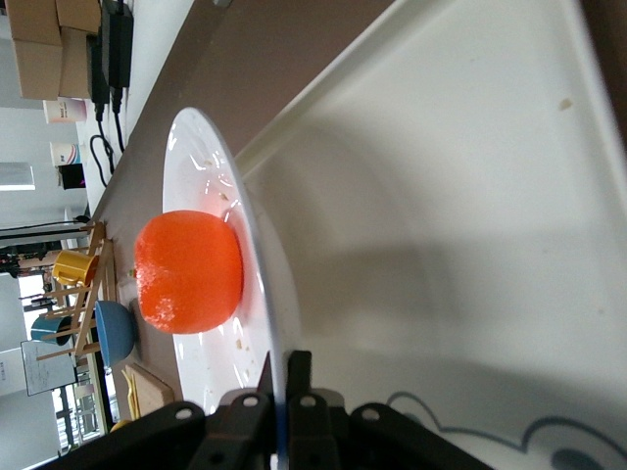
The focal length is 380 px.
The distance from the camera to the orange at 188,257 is 18.9 cm.
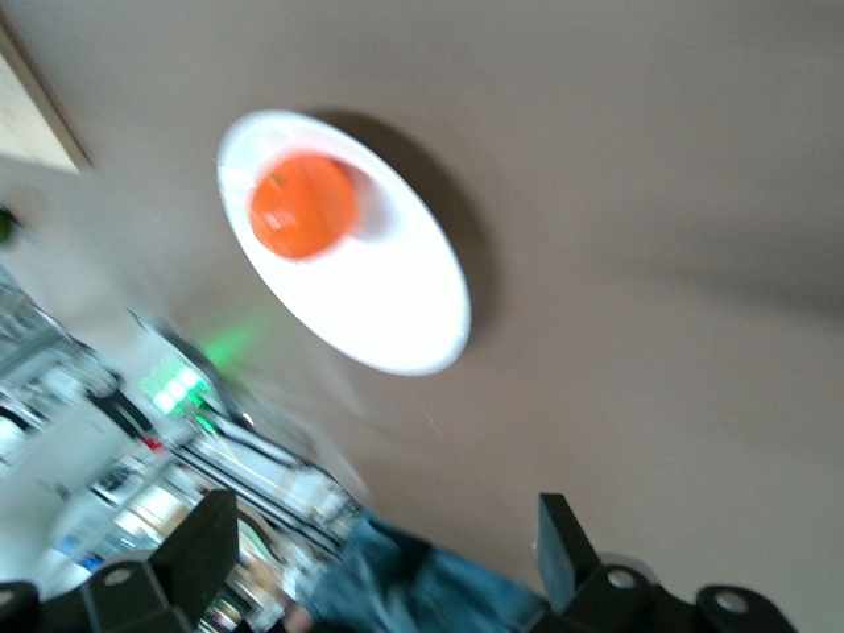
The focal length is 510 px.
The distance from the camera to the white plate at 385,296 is 41.3 cm.
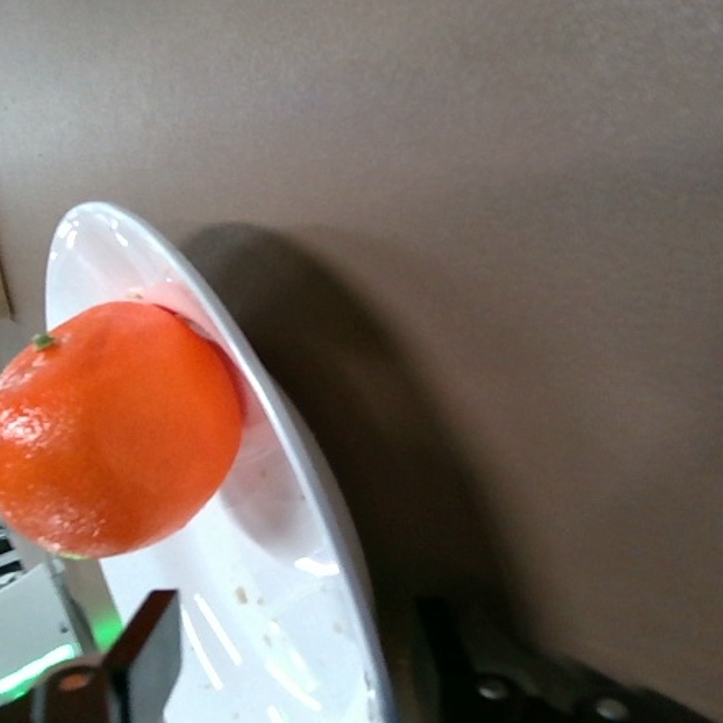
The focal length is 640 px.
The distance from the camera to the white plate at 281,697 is 21.2 cm.
